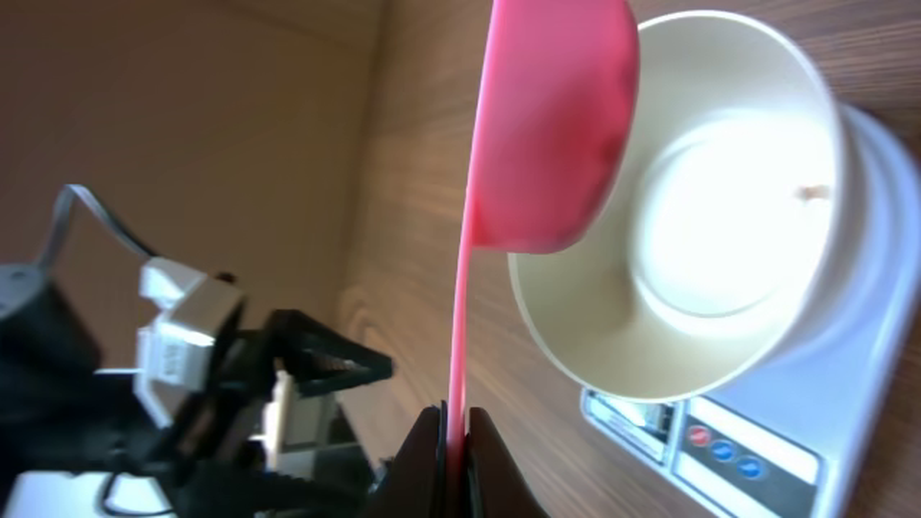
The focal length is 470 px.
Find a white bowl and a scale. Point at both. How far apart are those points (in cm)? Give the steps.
White bowl: at (664, 304), depth ≈ 25.9 cm
Scale: at (756, 445), depth ≈ 22.7 cm
Offset across the image ≈ 7.3 cm
Depth offset = 25.9 - 22.7 = 3.2 cm
Distance = √(offset across the image² + depth offset²) = √(7.3² + 3.2²) = 8.0 cm
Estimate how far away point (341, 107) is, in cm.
89.4
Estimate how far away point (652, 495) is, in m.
0.297
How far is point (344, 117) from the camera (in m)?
0.902
